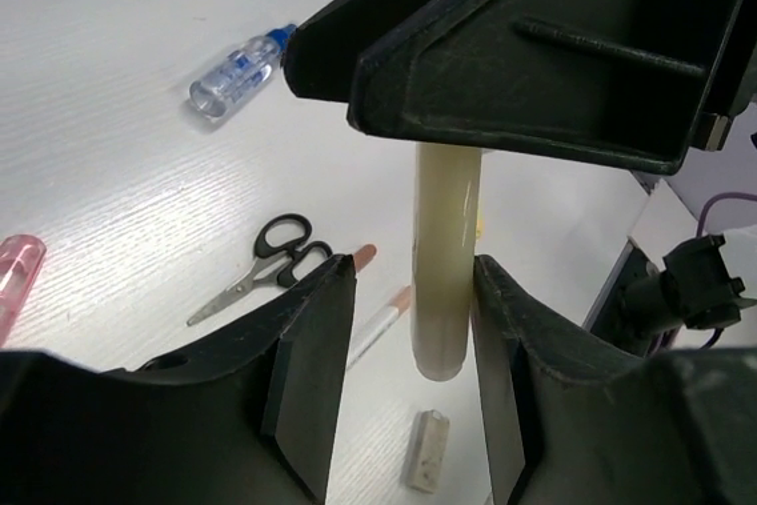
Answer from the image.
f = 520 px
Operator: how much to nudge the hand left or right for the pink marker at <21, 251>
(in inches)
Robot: left by 8.7 in
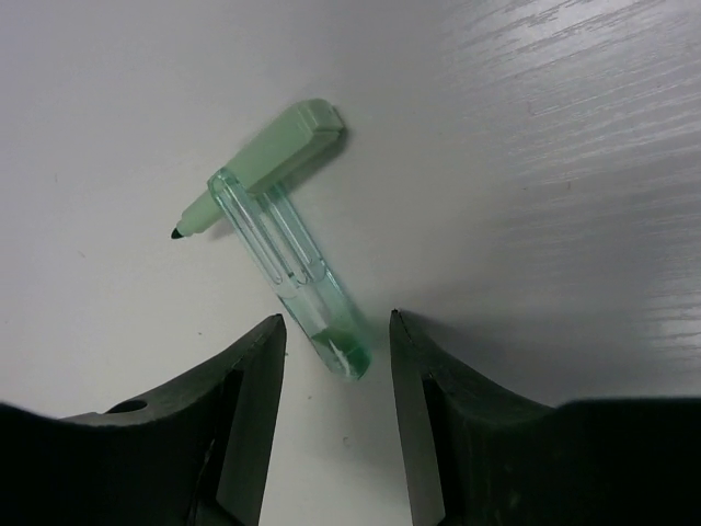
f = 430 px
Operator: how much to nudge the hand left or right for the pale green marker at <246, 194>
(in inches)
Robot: left by 1.2 in
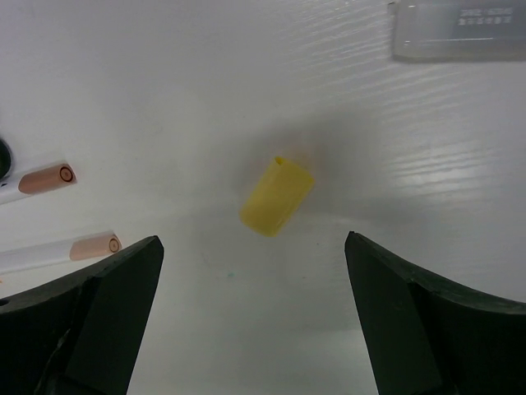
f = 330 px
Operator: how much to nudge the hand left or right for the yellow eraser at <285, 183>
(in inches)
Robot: right by 0.6 in
